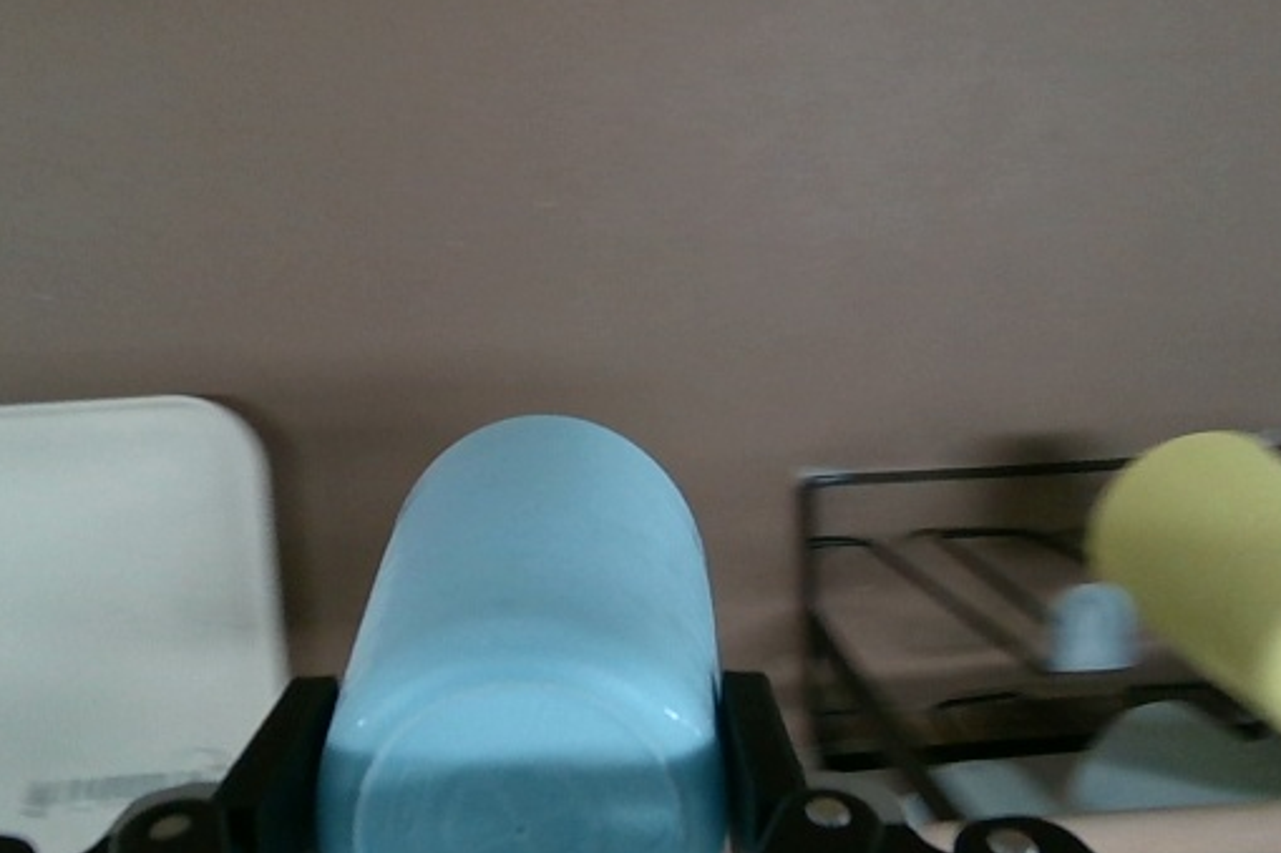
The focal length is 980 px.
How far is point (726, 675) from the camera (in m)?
0.154
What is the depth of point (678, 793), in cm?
13.1
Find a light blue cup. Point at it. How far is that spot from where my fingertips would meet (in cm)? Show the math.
Where the fingertips would meet: at (530, 716), depth ≈ 16.4 cm
Light blue cup: at (524, 766), depth ≈ 13.1 cm
Ahead = object depth - fingertip depth = 13.1 - 16.4 = -3.3 cm
Right of the fingertips ≈ 0.1 cm
Down from the fingertips ≈ -0.6 cm
Distance = sqrt(ahead^2 + right^2 + down^2) = sqrt((-3.3)^2 + 0.1^2 + (-0.6)^2) = 3.4 cm
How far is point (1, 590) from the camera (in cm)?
40.8
